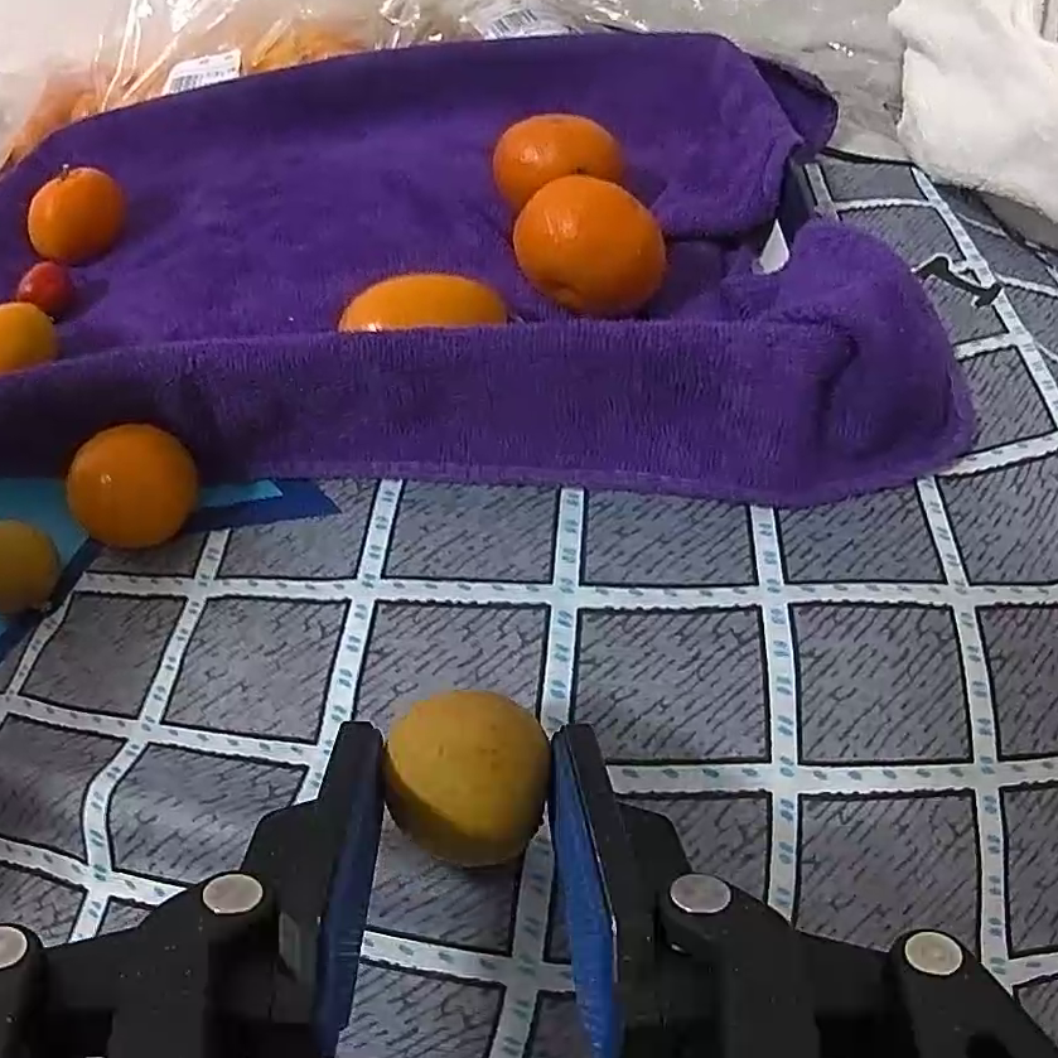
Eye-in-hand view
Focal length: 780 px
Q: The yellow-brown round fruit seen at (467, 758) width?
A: Something like 2.4 centimetres.
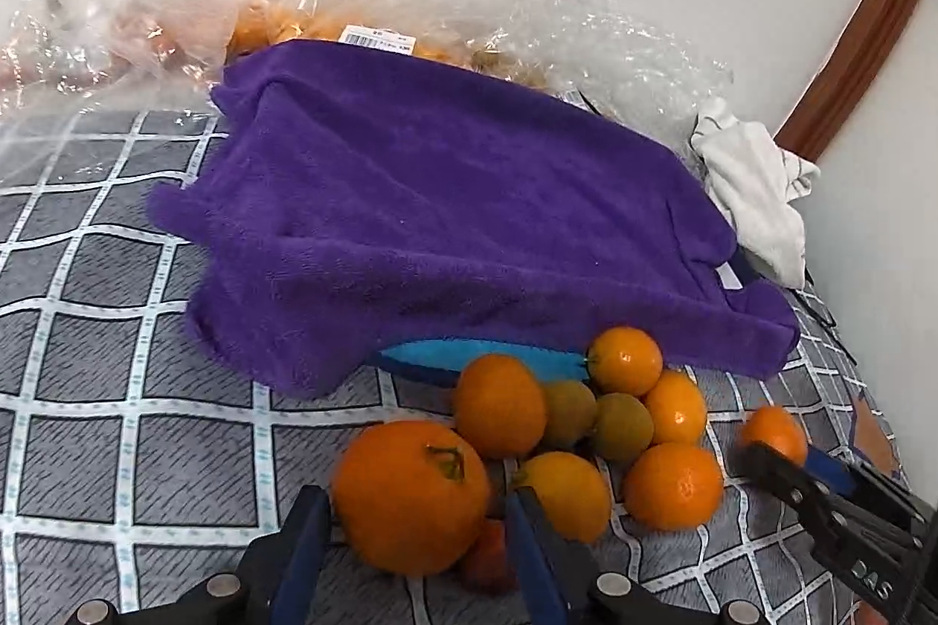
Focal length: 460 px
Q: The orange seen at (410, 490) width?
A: Something like 4.0 centimetres.
